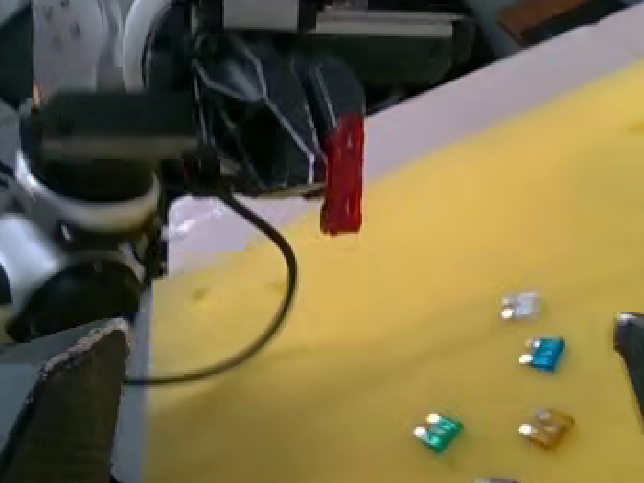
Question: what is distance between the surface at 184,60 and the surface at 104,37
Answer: 3.7in.

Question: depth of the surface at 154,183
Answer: 13.4in.

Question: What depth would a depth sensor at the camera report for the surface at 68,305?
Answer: 13.1in.

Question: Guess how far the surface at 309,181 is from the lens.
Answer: 6.1in.

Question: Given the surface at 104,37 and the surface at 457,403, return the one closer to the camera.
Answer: The surface at 104,37.

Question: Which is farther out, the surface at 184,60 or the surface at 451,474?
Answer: The surface at 451,474.

